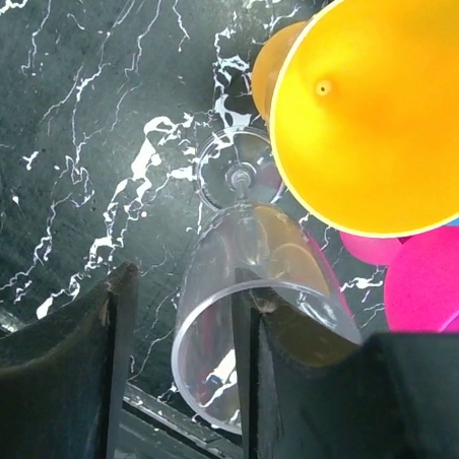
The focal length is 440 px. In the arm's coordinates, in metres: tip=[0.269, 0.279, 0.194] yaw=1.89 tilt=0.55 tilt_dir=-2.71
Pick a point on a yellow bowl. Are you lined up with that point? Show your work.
Yellow bowl: at (406, 88)
Going straight down, the gripper lands at: (208, 164)
Error right in the picture ~ 0.095 m
Error up in the picture ~ 0.057 m
Picture right, in the arm's axes = (cos(yaw), sin(yaw)) = (cos(1.89), sin(1.89)) = (-0.314, 0.949)
Picture up, in the arm's axes = (-sin(yaw), cos(yaw)) = (-0.949, -0.314)
Move = error right * picture right + error up * picture up = 0.095 * (-0.314, 0.949) + 0.057 * (-0.949, -0.314) = (-0.084, 0.072) m
Goal = tip + move = (0.269, 0.279) + (-0.084, 0.072) = (0.185, 0.351) m
Length of the move = sqrt((-0.084)**2 + 0.072**2) = 0.111 m
Lined up (within 0.02 m)? 0.111 >= 0.02, so no
